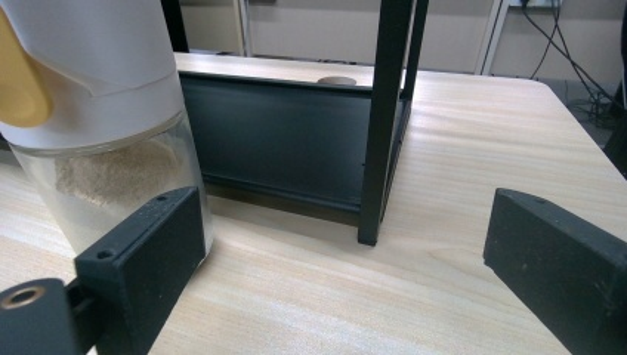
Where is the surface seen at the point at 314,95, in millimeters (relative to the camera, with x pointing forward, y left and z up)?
(413, -1, 105)

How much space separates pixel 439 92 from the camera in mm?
463

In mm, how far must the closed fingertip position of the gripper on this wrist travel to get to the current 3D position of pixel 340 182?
139

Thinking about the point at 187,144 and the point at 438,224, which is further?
the point at 438,224

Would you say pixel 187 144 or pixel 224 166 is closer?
pixel 187 144

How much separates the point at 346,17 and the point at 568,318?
1.568m

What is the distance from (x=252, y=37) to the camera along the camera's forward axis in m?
1.727

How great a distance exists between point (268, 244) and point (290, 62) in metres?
0.483

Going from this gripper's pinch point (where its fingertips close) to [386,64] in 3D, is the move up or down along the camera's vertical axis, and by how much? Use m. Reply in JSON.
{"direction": "up", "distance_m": 0.062}

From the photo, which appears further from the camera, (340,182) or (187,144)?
(340,182)

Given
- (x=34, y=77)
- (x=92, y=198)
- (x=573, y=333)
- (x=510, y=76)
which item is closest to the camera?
(x=573, y=333)

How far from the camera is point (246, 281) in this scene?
0.190 meters

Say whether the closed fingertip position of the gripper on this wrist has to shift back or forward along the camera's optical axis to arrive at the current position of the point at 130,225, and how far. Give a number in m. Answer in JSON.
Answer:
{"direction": "back", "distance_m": 0.042}

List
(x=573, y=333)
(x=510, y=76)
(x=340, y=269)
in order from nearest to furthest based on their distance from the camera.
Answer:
(x=573, y=333), (x=340, y=269), (x=510, y=76)

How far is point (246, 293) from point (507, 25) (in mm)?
1457

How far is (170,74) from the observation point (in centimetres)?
14.5

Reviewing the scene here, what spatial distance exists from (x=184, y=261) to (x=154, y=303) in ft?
0.046

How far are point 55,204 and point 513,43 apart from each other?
4.985 feet

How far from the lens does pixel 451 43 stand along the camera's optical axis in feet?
4.363

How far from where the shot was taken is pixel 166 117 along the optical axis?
14.7cm

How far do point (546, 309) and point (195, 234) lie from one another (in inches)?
3.50

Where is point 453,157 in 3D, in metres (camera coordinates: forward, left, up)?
(0.309, -0.134, 0.019)

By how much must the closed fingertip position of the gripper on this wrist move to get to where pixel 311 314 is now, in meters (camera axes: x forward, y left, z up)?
(0.060, 0.010, -0.067)

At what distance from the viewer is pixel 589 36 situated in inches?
45.61

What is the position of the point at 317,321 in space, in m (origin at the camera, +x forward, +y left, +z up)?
(0.169, -0.002, -0.076)

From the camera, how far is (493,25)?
1.235 meters

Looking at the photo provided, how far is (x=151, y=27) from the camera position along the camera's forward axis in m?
0.131
